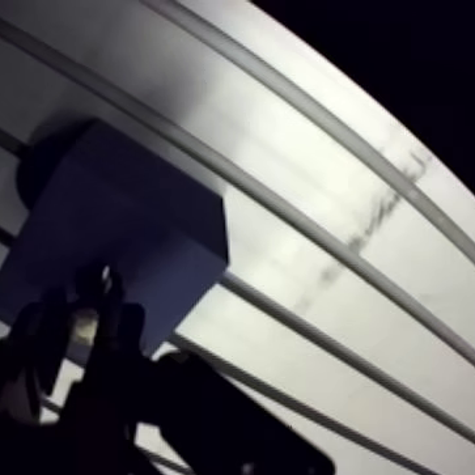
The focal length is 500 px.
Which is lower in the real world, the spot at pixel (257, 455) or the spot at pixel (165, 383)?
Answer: the spot at pixel (165, 383)
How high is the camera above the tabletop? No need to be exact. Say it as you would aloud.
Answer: twenty-four centimetres
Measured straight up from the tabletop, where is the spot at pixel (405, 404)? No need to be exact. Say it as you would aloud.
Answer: zero centimetres
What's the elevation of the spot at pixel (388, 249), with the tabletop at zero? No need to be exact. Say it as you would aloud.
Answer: zero centimetres
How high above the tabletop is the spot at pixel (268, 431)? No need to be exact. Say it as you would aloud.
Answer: sixteen centimetres
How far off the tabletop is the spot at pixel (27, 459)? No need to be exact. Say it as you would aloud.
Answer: eighteen centimetres
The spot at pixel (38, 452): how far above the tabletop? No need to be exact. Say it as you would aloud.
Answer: eighteen centimetres
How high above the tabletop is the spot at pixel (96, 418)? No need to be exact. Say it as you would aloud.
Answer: seventeen centimetres
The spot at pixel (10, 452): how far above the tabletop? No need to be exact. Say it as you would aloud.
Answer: eighteen centimetres
